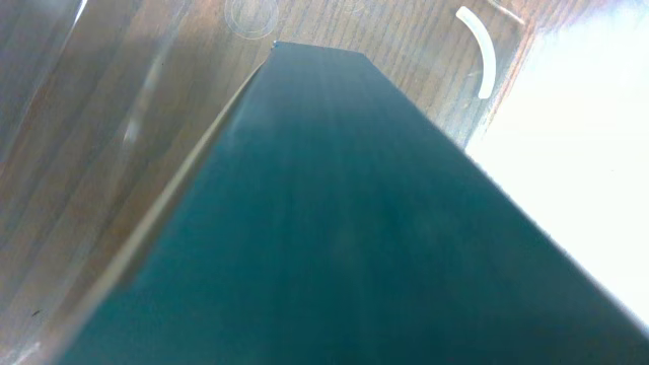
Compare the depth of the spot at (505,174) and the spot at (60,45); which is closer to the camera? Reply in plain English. Closer: the spot at (60,45)
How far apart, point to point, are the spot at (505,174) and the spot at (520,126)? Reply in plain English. They're about 2.3 cm apart.
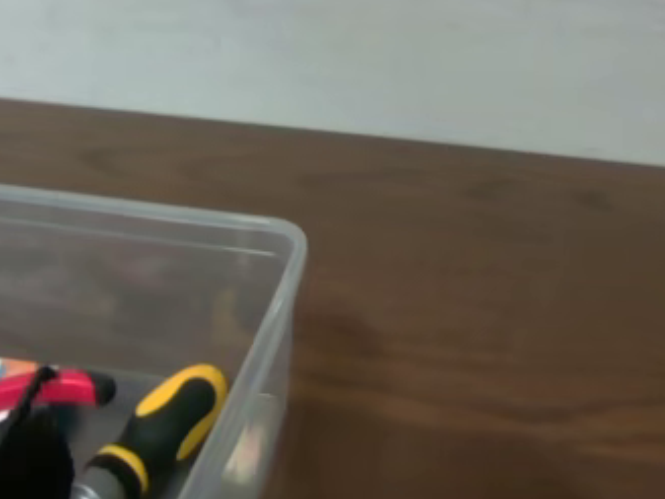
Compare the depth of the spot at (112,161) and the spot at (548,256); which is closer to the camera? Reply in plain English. Closer: the spot at (548,256)
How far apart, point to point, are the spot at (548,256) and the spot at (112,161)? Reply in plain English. They're about 36.1 cm apart.
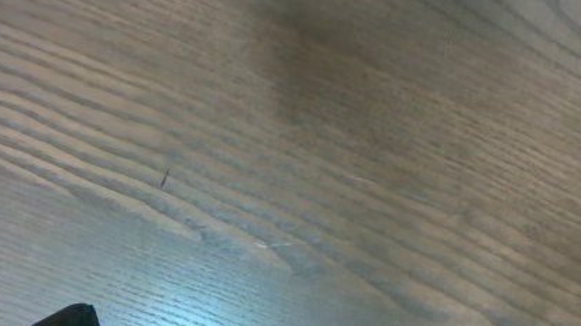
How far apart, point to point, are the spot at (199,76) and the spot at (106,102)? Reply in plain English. They're about 5.6 cm apart.
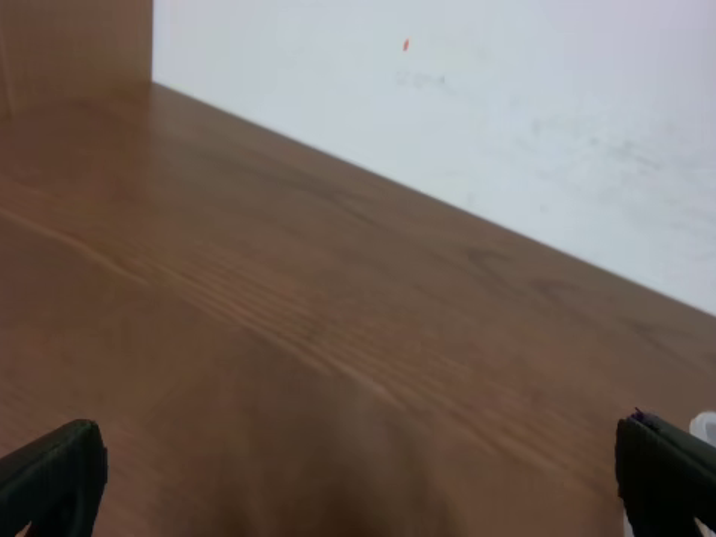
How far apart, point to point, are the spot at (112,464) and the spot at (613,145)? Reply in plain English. They're about 55.8 cm apart.
